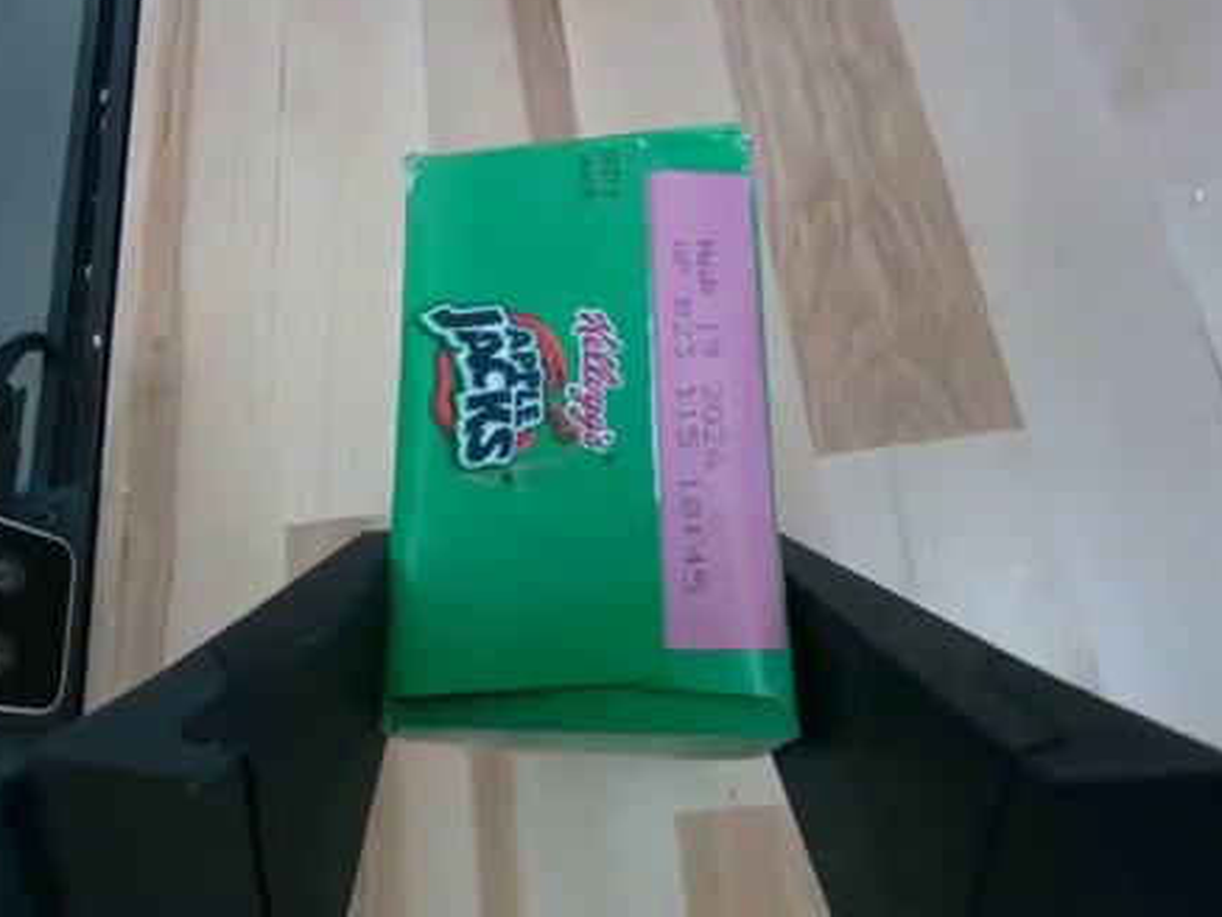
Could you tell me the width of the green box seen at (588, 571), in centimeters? That'd be about 4.0 cm.
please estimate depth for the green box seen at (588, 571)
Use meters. Somewhere near 0.093 m.
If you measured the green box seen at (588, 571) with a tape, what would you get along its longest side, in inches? close to 2.8 in
